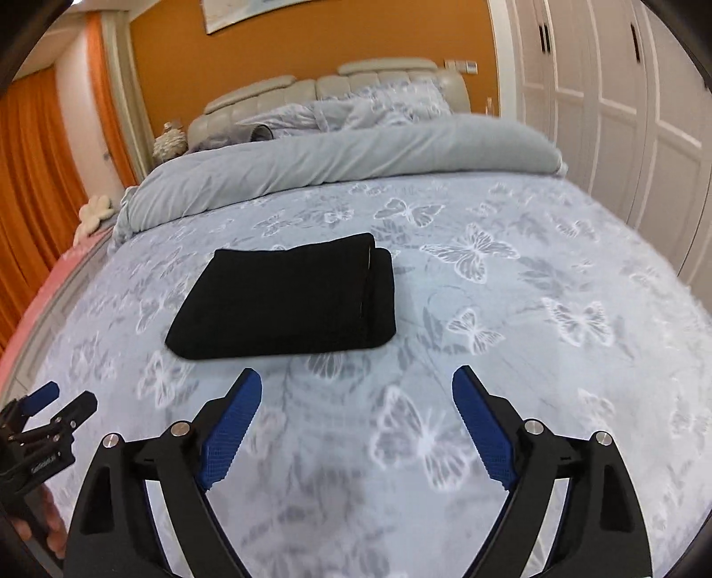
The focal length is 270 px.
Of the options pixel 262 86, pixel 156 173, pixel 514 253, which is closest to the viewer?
pixel 514 253

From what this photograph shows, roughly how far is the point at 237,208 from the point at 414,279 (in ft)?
2.13

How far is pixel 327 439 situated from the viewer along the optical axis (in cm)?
24.6

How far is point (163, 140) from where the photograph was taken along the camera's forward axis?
1.44m

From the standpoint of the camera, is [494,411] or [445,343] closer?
[494,411]

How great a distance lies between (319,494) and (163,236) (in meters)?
0.94

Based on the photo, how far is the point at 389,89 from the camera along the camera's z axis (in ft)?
3.73

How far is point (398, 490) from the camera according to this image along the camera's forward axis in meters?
0.20

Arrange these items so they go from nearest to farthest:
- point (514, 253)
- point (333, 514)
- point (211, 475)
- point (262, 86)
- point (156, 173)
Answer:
point (211, 475), point (333, 514), point (514, 253), point (156, 173), point (262, 86)

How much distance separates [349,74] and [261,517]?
6.208 feet

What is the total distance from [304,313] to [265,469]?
0.581ft

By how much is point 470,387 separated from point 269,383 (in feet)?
0.86

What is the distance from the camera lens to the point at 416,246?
1.505 feet

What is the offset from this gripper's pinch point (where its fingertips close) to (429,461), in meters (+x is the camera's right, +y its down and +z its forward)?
(0.065, 0.110, 0.085)

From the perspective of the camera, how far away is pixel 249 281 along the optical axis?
376 millimetres

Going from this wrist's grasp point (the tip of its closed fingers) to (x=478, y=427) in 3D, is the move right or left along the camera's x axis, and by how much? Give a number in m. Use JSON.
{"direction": "right", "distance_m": 0.042}

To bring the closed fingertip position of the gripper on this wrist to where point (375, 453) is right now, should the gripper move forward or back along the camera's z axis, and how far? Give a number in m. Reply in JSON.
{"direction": "forward", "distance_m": 0.100}

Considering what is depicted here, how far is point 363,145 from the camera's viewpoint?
0.72 meters

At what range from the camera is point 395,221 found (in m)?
0.54

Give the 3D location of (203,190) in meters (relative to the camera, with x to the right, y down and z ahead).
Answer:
(-0.542, -0.382, 0.810)

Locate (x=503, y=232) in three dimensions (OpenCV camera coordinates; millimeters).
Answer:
(277, -128, 461)

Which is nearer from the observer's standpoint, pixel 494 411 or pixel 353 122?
pixel 494 411

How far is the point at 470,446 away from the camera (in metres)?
0.22

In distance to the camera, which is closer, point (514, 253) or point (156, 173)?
point (514, 253)

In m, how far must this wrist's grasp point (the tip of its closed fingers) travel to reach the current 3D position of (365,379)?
0.17

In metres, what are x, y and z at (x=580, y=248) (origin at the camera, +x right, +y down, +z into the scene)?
(0.426, -0.097, 0.394)

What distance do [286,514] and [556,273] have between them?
18.98 inches
